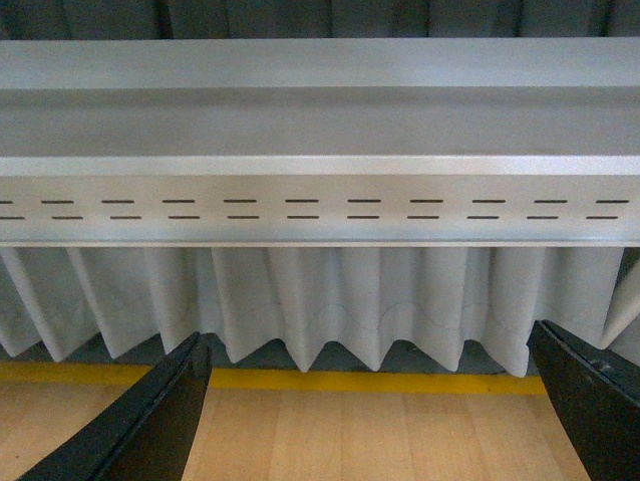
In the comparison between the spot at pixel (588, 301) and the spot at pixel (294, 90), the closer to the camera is the spot at pixel (294, 90).
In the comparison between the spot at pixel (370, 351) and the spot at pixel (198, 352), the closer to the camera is the spot at pixel (198, 352).
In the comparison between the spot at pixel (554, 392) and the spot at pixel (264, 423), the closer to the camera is the spot at pixel (554, 392).
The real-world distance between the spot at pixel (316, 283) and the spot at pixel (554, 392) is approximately twenty-six inches.
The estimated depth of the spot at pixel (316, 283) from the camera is thirty inches.
